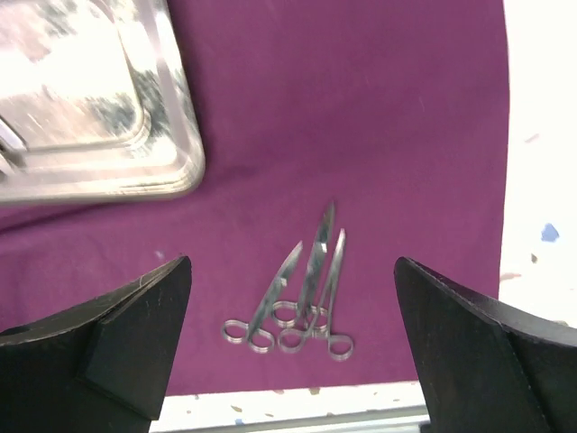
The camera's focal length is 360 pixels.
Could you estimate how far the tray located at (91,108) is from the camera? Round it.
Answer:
23 cm
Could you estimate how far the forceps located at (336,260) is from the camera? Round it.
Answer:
28 cm
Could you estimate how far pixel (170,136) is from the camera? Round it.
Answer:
24 cm
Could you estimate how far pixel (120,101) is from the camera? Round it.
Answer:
23 cm
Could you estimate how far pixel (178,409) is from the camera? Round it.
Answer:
42 cm
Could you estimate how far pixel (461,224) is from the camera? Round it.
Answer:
26 cm
